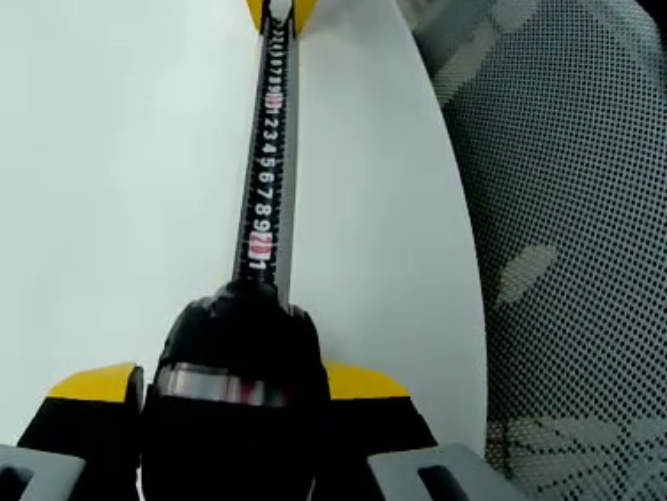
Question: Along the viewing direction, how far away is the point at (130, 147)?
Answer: I'd estimate 20.0 centimeters.

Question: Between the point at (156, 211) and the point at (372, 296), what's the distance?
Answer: 12.3 centimeters

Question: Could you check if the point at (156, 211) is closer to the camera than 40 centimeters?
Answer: yes

